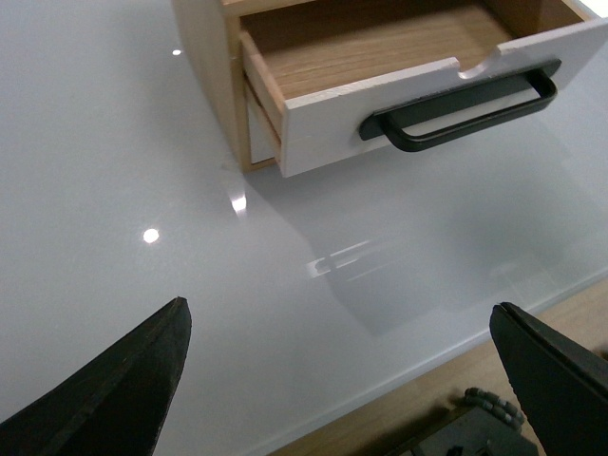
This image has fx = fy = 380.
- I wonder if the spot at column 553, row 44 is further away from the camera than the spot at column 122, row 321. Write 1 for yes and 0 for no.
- 0
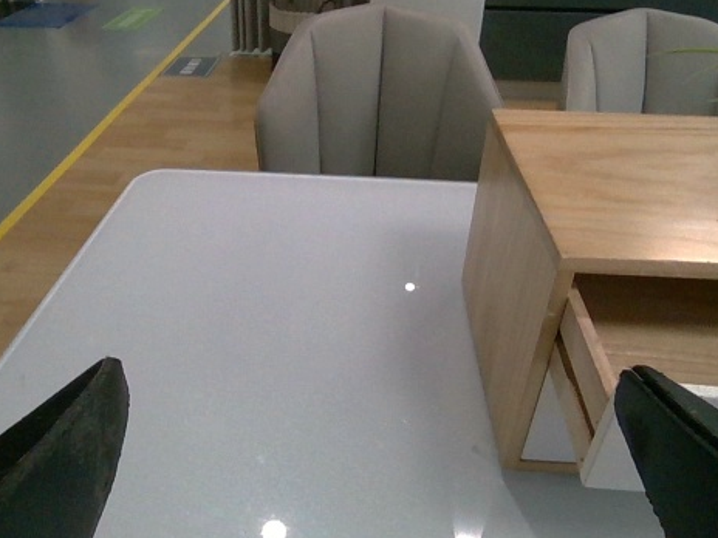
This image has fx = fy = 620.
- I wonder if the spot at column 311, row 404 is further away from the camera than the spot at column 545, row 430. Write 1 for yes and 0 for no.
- 1
